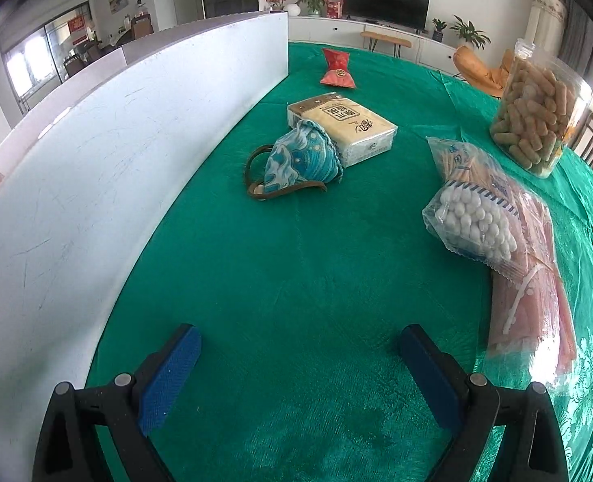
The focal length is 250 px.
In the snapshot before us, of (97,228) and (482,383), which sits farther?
(97,228)

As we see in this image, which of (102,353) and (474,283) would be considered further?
(474,283)

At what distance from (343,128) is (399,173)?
5.3 cm

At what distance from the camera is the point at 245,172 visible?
167 millimetres

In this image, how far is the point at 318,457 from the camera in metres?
0.078

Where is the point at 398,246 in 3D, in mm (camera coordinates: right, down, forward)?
(60, 3, 138)

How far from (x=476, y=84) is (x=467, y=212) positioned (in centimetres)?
182.1

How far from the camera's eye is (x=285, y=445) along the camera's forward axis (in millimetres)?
82

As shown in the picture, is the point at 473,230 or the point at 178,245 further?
the point at 178,245

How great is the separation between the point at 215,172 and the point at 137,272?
90 mm

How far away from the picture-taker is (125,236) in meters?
0.121

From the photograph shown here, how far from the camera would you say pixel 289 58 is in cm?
35.2

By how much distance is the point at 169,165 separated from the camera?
0.145 m

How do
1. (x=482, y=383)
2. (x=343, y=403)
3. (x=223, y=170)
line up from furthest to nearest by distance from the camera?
(x=223, y=170) > (x=343, y=403) > (x=482, y=383)

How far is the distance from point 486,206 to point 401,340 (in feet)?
0.279

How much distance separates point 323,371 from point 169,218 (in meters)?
0.133

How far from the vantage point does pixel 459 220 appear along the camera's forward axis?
4.40 inches

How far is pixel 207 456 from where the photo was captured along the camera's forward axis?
0.076 meters

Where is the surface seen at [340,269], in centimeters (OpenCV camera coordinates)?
(2.3, 1.5, 13.1)

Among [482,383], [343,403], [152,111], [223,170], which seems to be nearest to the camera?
[482,383]

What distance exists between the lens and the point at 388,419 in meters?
0.086

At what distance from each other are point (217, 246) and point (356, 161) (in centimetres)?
11.5

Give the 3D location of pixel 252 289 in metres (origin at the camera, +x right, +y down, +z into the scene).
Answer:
(-0.022, 0.025, 0.125)
